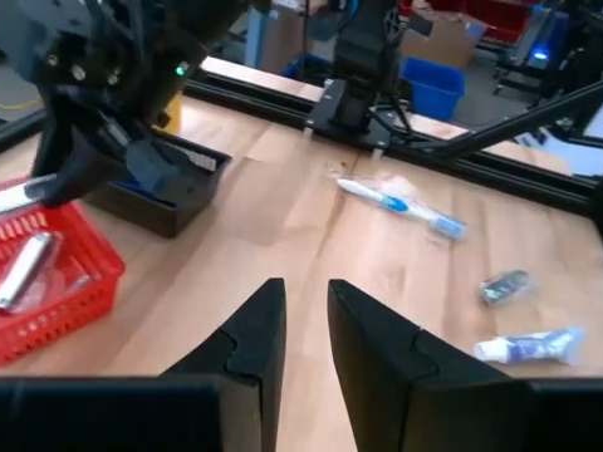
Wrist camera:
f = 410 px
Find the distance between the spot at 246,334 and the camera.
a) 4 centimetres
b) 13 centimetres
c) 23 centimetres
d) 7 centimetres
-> d
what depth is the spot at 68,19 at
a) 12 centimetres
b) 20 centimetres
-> b
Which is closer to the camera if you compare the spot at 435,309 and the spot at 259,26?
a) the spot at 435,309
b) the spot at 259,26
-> a
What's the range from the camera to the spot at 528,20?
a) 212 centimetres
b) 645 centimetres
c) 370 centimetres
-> c
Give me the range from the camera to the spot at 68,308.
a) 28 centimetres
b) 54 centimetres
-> a
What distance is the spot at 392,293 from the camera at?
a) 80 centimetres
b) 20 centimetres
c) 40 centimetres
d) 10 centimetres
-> c
